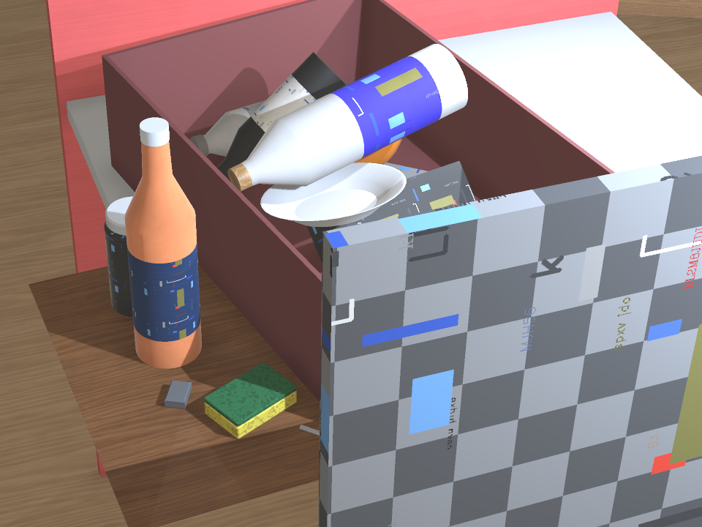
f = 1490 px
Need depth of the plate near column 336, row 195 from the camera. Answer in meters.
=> 1.80 m.
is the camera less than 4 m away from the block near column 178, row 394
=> Yes.
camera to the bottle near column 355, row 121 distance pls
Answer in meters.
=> 1.77 m.
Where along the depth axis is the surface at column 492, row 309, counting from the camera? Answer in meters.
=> 1.07 m.
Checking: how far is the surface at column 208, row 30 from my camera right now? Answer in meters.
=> 1.98 m.
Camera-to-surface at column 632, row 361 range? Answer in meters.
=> 1.16 m.
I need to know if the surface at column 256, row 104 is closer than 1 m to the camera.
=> No.
